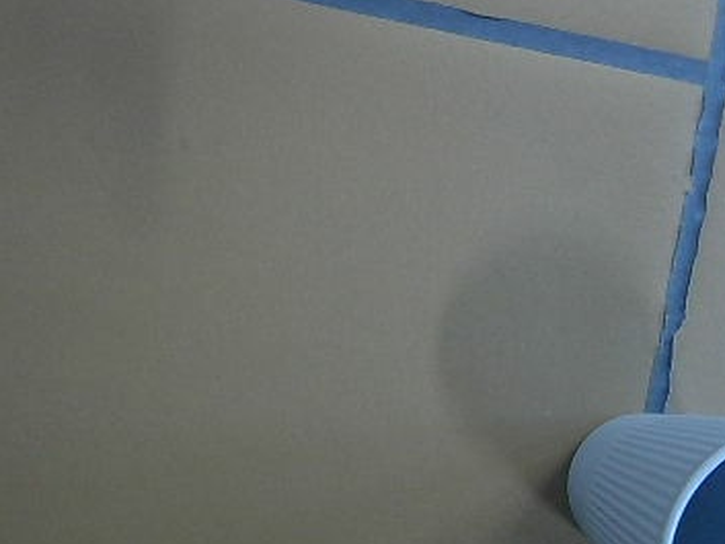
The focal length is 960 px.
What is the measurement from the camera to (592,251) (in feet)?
1.231

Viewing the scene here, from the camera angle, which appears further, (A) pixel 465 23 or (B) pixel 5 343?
(A) pixel 465 23

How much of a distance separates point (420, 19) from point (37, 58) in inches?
5.59

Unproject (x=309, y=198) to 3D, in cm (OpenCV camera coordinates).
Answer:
(-2.0, -2.8, 35.9)

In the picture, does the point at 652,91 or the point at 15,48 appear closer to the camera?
the point at 15,48

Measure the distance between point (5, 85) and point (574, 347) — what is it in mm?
235

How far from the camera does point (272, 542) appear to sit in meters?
0.357

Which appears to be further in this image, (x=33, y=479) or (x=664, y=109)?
(x=664, y=109)

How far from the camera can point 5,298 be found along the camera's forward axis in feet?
1.126

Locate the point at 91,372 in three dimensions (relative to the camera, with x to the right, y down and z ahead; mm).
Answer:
(-100, 37, 348)

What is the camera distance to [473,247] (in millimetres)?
368

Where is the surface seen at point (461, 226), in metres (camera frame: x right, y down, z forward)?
(0.038, -0.017, 0.368)

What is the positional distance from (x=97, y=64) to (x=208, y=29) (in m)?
0.043

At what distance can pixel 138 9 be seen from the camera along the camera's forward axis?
350mm

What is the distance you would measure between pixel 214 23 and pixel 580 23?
0.140 metres

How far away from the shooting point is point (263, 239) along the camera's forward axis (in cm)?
35.7

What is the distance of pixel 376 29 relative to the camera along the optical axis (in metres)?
0.363

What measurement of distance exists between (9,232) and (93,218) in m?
0.031

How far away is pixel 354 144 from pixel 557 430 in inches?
5.33

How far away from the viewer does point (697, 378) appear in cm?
38.1

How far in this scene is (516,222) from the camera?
0.371 metres
